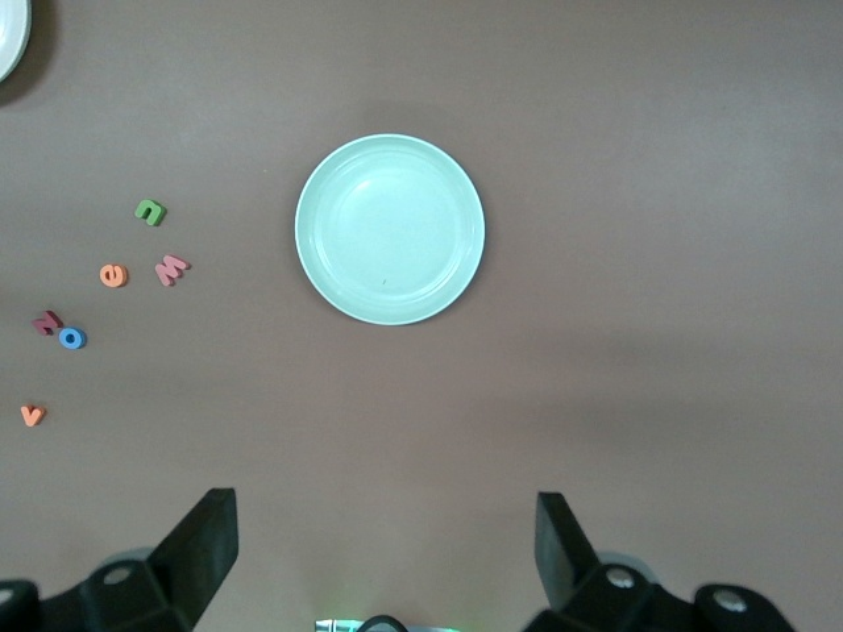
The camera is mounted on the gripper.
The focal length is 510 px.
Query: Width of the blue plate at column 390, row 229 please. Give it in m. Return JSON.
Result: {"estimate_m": 0.198}
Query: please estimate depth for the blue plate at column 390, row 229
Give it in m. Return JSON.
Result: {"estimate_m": 0.555}
